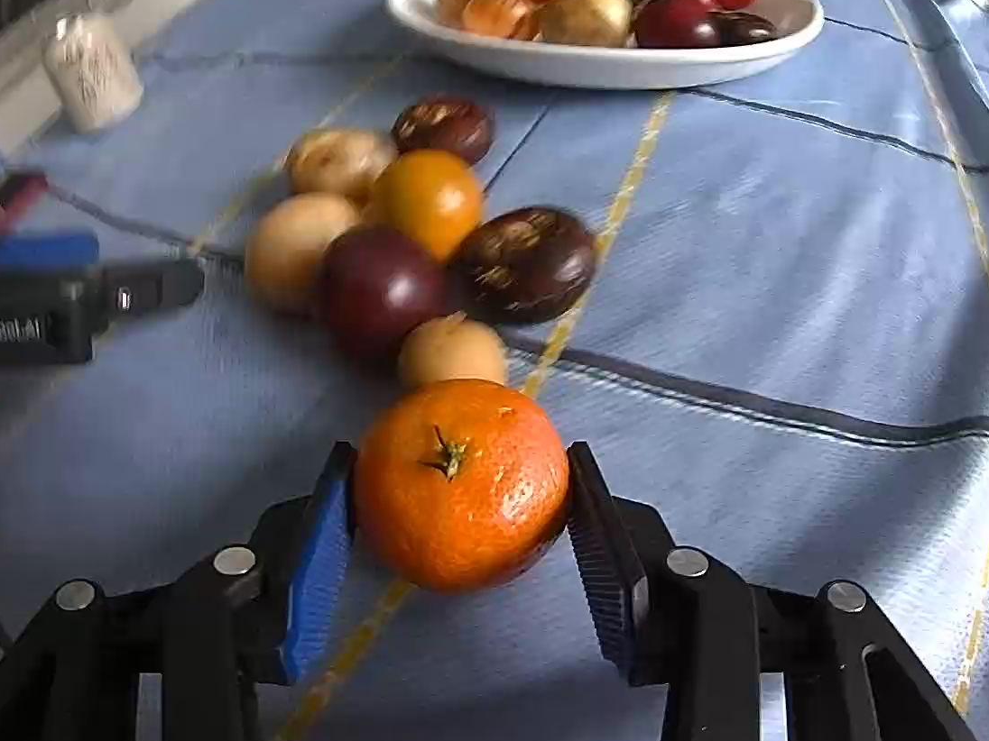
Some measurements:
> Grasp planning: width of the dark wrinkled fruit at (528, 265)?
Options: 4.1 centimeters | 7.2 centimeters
4.1 centimeters
